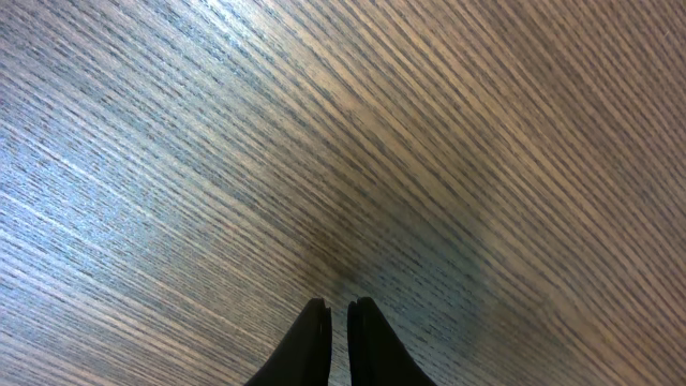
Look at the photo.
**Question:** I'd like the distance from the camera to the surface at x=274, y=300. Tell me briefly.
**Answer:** About 10.6cm from the camera.

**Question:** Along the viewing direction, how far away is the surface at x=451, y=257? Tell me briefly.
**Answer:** Looks like 10.9cm.

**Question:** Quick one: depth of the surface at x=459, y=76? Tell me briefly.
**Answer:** Looks like 9.6cm.

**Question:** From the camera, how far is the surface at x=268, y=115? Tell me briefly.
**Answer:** 9.3cm, roughly.

